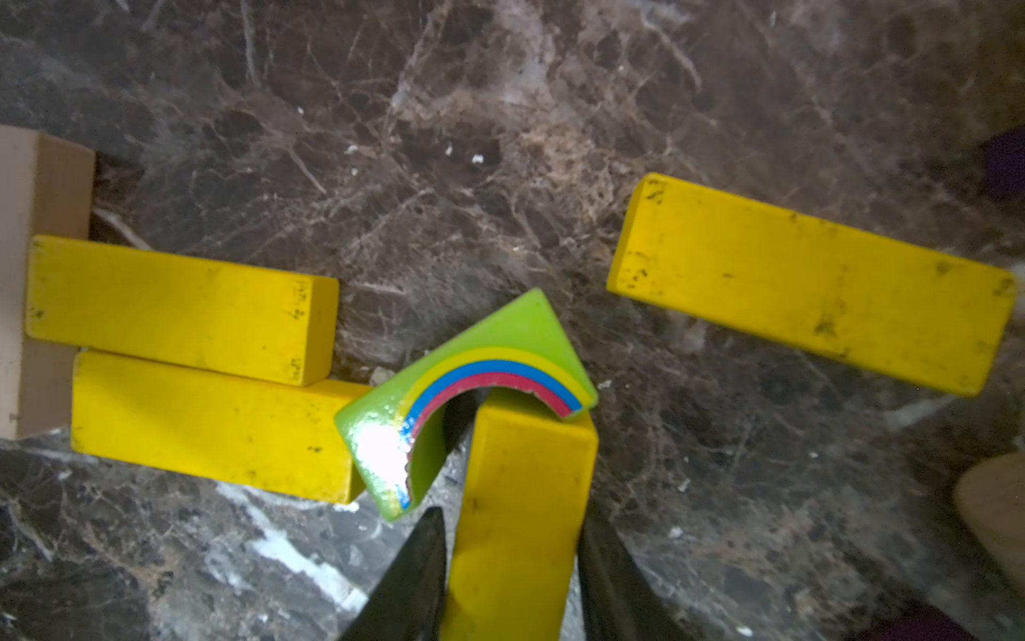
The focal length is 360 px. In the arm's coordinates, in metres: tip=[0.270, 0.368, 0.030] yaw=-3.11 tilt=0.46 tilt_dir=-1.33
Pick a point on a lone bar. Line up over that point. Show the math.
Lone bar: pixel (810, 282)
Where the gripper would land: (512, 522)
Offset right in the image ≈ 0.074 m
Offset up in the image ≈ 0.060 m
Image right, in the arm's axes = (cos(yaw), sin(yaw)) = (cos(-3.11), sin(-3.11)) = (-1.000, -0.032)
Image up, in the arm's axes = (-sin(yaw), cos(yaw)) = (0.032, -1.000)
Move = offset right × image right + offset up × image up = 0.074 × (-1.000, -0.032) + 0.060 × (0.032, -1.000) = (-0.072, -0.062) m
Target = tip + move = (0.270, 0.368) + (-0.072, -0.062) = (0.198, 0.306) m
Distance to move = √((-0.072)² + (-0.062)²) = 0.095 m
Already lined up (within 0.02 m)? 0.095 ≥ 0.02, so no
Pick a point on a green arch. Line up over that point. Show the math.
Green arch: pixel (507, 328)
Where the gripper would land: (512, 522)
Offset right in the image ≈ 0.001 m
Offset up in the image ≈ 0.049 m
Image right, in the arm's axes = (cos(yaw), sin(yaw)) = (cos(-3.11), sin(-3.11)) = (-1.000, -0.032)
Image up, in the arm's axes = (-sin(yaw), cos(yaw)) = (0.032, -1.000)
Move = offset right × image right + offset up × image up = 0.001 × (-1.000, -0.032) + 0.049 × (0.032, -1.000) = (0.001, -0.049) m
Target = tip + move = (0.270, 0.368) + (0.001, -0.049) = (0.271, 0.319) m
Distance to move = √(0.001² + (-0.049)²) = 0.049 m
Already lined up (within 0.02 m)? 0.049 ≥ 0.02, so no
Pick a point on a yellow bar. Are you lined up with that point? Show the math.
Yellow bar: pixel (521, 471)
Where the gripper would land: (512, 522)
Offset right in the image ≈ 0.004 m
Offset up in the image ≈ 0.018 m
Image right, in the arm's axes = (cos(yaw), sin(yaw)) = (cos(-3.11), sin(-3.11)) = (-1.000, -0.032)
Image up, in the arm's axes = (-sin(yaw), cos(yaw)) = (0.032, -1.000)
Move = offset right × image right + offset up × image up = 0.004 × (-1.000, -0.032) + 0.018 × (0.032, -1.000) = (-0.003, -0.018) m
Target = tip + move = (0.270, 0.368) + (-0.003, -0.018) = (0.267, 0.350) m
Distance to move = √((-0.003)² + (-0.018)²) = 0.018 m
Lined up (within 0.02 m)? 0.018 < 0.02, so yes
